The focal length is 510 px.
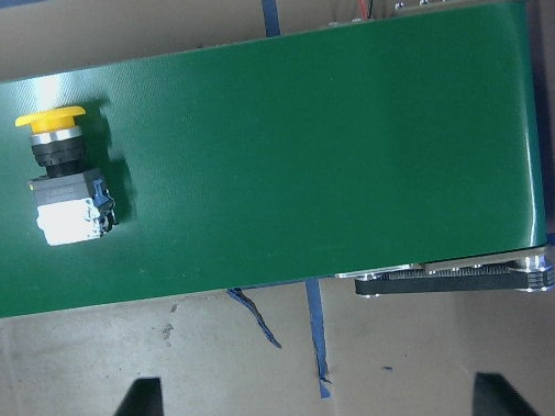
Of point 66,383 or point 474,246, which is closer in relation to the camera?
point 474,246

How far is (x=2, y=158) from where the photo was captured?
321 millimetres

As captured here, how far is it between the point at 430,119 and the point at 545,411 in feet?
0.86

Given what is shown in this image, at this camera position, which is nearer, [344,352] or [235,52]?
[235,52]

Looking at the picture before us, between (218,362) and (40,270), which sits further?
(218,362)

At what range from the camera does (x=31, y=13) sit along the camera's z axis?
14.85 inches

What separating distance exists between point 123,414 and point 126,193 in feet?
0.70

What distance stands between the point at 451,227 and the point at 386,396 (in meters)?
0.17

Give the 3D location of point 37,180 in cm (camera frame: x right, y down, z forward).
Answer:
(-14.2, -1.6, 30.3)

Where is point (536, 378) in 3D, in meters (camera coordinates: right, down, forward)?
(0.203, 0.133, 0.400)

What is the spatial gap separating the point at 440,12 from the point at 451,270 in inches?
6.24

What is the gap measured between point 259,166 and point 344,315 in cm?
15.2

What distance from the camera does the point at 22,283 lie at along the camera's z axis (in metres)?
0.33

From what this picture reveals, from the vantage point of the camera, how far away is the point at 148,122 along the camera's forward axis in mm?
315

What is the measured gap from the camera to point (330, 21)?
0.37 metres

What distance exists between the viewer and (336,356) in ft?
1.32

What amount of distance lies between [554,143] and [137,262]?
309 millimetres

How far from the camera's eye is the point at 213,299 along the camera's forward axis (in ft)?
1.32

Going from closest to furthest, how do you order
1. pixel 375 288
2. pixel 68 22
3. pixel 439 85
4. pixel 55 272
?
pixel 439 85 < pixel 55 272 < pixel 375 288 < pixel 68 22

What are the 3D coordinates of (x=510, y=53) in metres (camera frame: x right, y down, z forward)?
(0.138, -0.092, 0.303)

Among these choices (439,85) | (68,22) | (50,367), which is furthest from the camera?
(50,367)

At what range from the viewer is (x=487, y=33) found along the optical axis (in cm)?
30.1

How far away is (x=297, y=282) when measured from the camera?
396 mm
